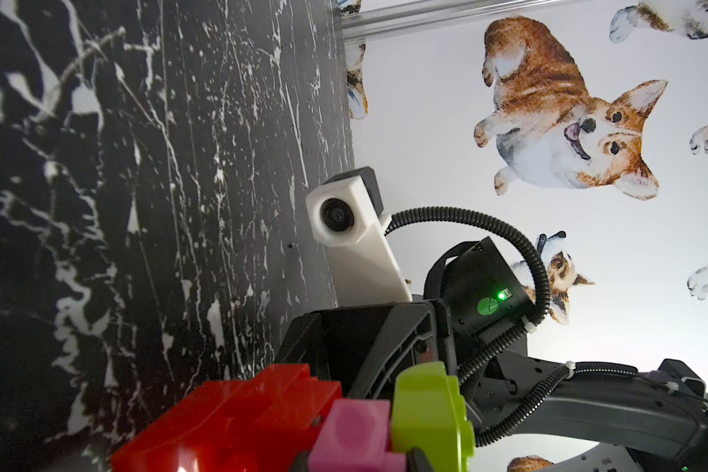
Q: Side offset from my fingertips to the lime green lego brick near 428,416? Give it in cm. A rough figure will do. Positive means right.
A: 2
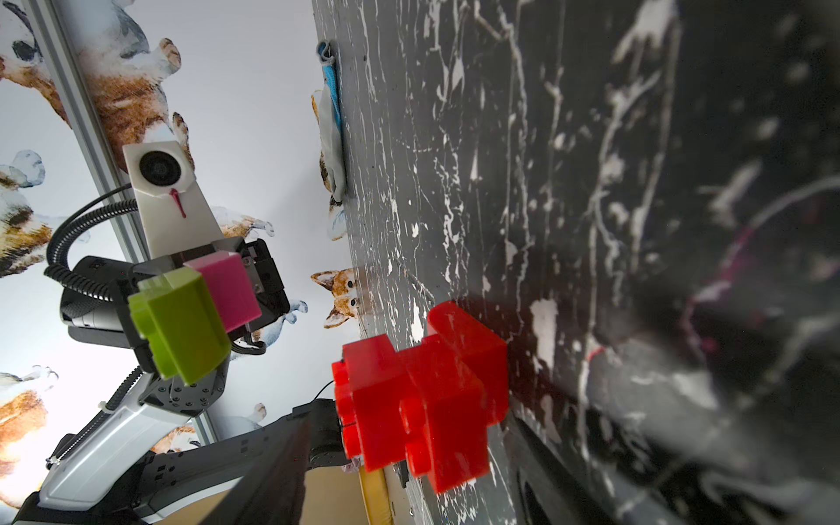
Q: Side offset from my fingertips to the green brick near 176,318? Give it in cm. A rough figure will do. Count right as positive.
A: -9
